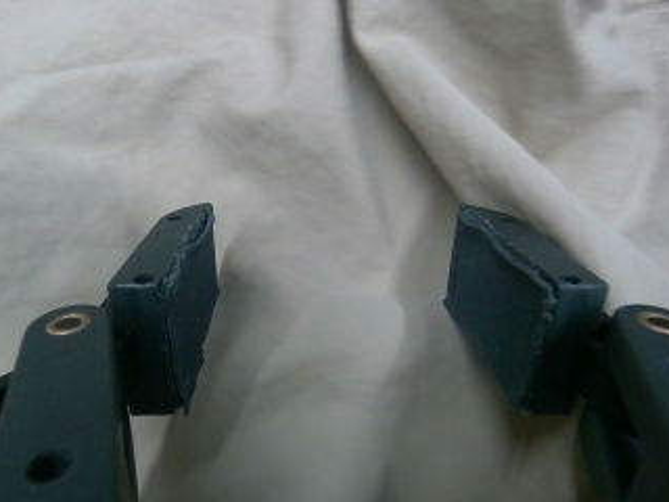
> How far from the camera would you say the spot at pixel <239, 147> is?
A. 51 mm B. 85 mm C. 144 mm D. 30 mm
C
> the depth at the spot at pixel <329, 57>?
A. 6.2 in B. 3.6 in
A
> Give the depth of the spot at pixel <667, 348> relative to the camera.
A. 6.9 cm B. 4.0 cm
A
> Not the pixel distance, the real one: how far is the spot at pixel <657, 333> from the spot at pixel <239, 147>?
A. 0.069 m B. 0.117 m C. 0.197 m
B
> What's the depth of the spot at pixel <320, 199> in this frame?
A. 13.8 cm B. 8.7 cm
A
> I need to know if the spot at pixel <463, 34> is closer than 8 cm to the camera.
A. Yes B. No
B
